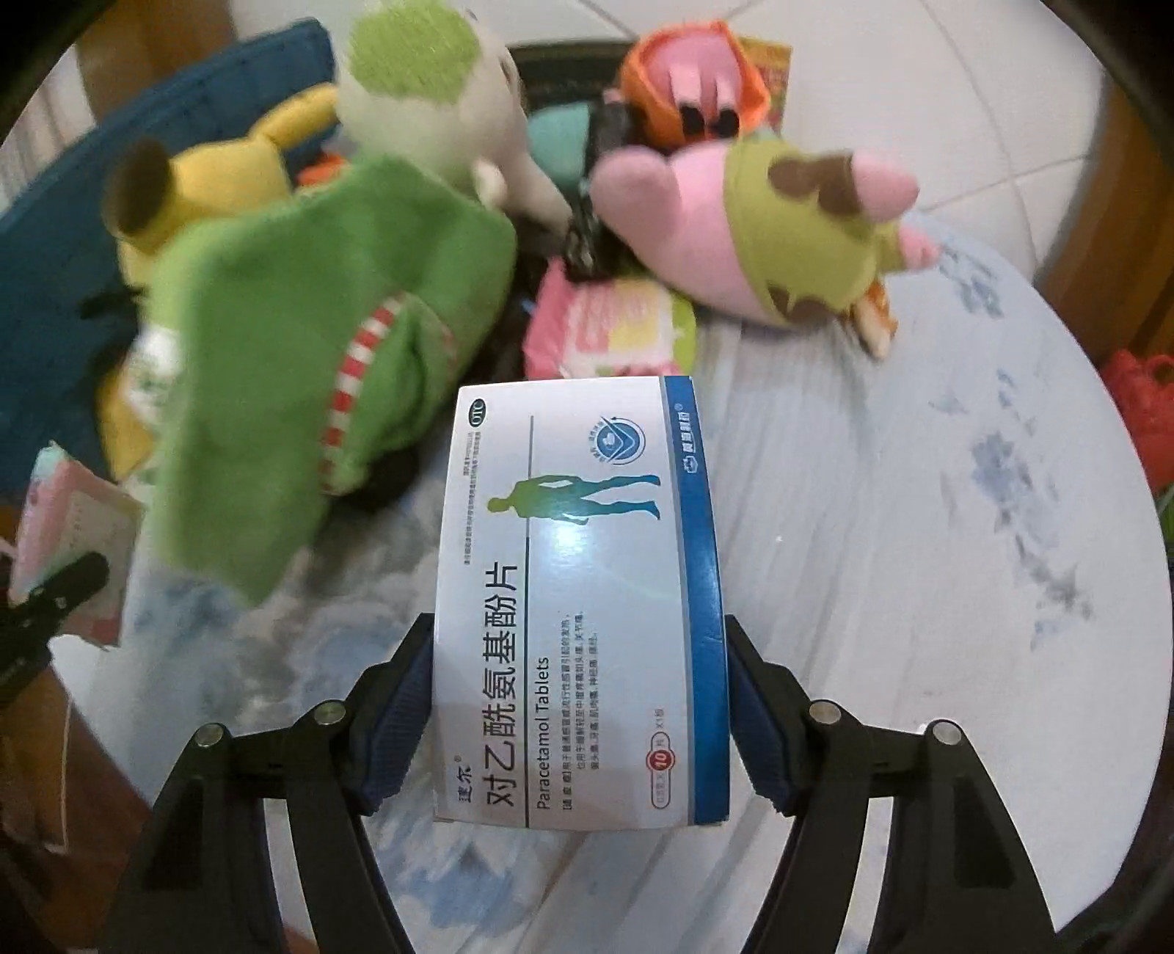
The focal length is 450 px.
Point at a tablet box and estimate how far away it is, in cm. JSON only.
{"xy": [580, 710], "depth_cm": 9.4}
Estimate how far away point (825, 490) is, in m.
0.229
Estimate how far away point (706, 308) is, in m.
0.297
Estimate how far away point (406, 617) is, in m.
0.215
